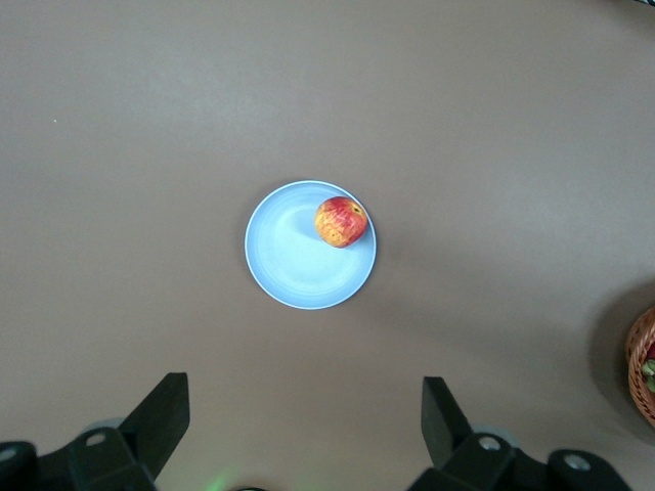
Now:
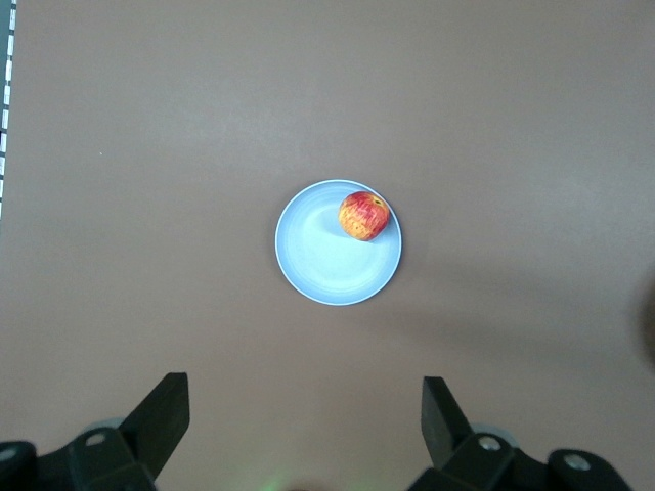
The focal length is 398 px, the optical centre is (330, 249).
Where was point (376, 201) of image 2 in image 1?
[355, 208]
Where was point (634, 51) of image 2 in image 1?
[617, 88]
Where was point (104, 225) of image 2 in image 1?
[55, 201]
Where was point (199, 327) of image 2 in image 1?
[154, 319]
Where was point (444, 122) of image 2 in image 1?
[431, 133]
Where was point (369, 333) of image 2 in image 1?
[333, 338]
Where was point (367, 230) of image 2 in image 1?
[344, 238]
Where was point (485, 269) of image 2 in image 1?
[453, 285]
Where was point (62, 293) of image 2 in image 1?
[0, 270]
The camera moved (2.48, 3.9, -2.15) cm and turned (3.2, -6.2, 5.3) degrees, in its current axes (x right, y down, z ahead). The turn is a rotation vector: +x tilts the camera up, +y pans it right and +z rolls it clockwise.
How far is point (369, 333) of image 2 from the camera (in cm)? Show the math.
Same point in image 1: (333, 338)
Lens distortion: small
With the camera's turn undone = (333, 338) rotated by (-3.2, 6.2, -5.3) degrees = (386, 360)
Shift in y = 360 − 333 = 27 px
Pixels from centre = 360 − 249 = 111 px
Depth = (focal length × move down − pixels from centre × move ahead) / shift = (398 × 3.9 − 111 × (-2.15)) / 27 = (1552.2 − (-238.65)) / 27 = 1790.85 / 27 = 66.3 cm
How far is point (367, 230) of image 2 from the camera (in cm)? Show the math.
Same point in image 1: (344, 238)
Lens distortion: small
With the camera's turn undone = (344, 238) rotated by (-3.2, 6.2, -5.3) degrees = (387, 257)
Shift in y = 257 − 230 = 27 px
Pixels from centre = 257 − 249 = 8 px
Depth = (focal length × move down − pixels from centre × move ahead) / shift = (398 × 3.9 − 8 × (-2.15)) / 27 = (1552.2 − (-17.2)) / 27 = 1569.4 / 27 = 58.1 cm
